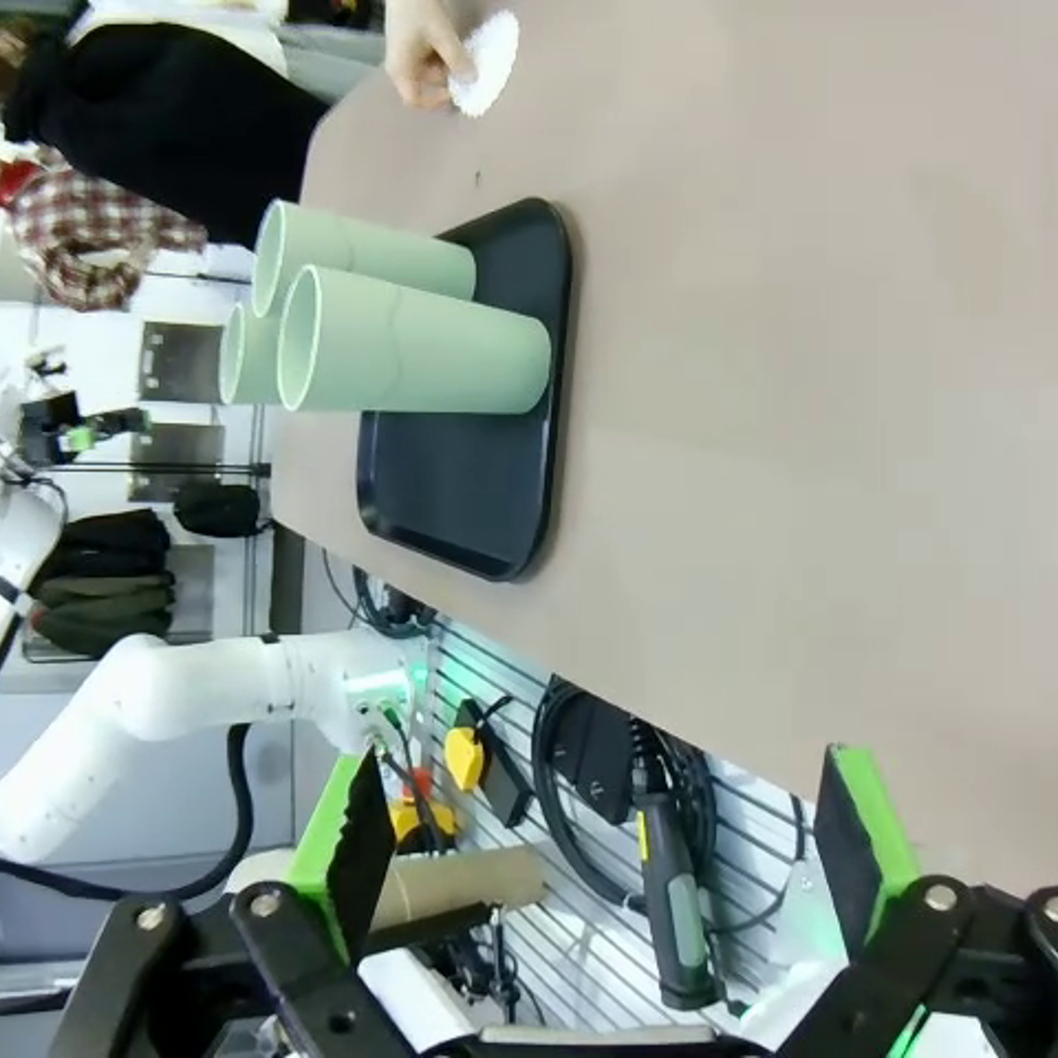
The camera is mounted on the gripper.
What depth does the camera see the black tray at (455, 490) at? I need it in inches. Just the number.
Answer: 24.3
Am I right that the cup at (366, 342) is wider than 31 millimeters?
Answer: Yes
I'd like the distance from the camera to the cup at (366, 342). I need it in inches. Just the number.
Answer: 16.7
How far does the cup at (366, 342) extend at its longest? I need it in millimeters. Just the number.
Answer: 173
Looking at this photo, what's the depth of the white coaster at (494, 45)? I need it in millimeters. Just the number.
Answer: 582
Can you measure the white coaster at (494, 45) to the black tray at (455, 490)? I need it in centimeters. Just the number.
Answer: 38.5
